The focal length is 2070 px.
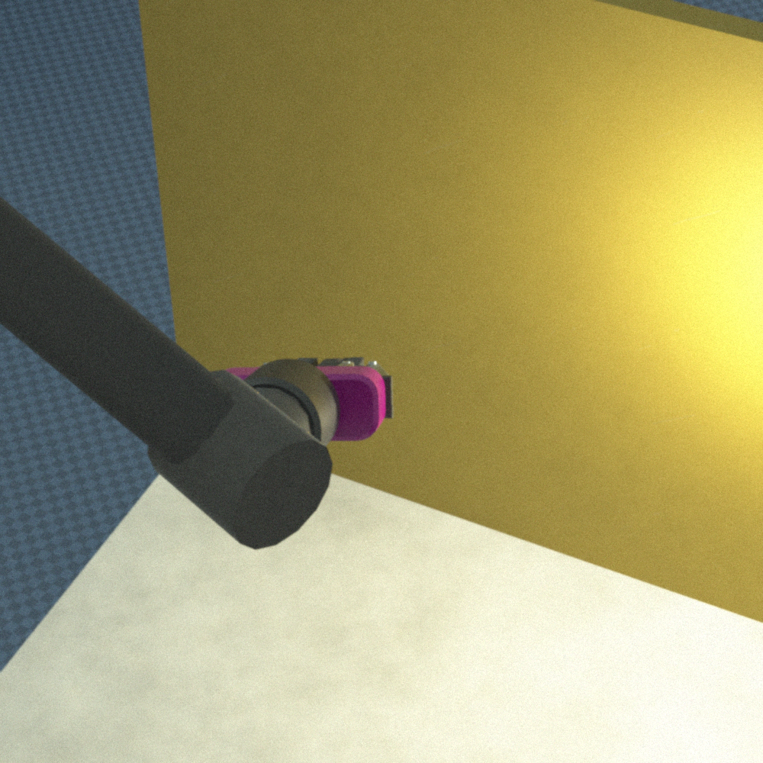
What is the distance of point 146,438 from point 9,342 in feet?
6.625

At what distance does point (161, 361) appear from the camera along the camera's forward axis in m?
0.920

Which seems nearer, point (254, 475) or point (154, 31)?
point (254, 475)

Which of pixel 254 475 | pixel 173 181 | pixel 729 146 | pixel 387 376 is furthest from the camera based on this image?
pixel 173 181

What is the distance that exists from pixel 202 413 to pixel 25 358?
200.2cm

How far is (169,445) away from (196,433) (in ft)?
0.047

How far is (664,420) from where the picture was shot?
57.00 inches

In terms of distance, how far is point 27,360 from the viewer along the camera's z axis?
9.434ft

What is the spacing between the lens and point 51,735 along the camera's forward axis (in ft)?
4.814

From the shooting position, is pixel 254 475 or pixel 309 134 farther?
pixel 309 134

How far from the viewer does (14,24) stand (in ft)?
11.470

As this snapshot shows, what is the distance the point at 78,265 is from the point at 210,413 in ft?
0.292

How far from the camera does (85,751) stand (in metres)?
1.456

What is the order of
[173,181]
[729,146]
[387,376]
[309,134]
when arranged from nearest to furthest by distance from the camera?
[387,376] → [729,146] → [309,134] → [173,181]

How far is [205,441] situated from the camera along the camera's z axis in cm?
92.0

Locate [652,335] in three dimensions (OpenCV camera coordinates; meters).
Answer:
(0.184, -0.031, 1.402)

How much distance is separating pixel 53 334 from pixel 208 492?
0.320 feet

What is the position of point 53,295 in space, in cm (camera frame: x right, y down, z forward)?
(-14.4, -3.8, 91.1)

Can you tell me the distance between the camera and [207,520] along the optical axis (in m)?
1.618

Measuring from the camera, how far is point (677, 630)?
152.9cm

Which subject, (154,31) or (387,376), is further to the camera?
(154,31)

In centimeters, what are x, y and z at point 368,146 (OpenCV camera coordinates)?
(-0.9, -16.0, 141.2)

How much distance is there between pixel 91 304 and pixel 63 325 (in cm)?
1.5
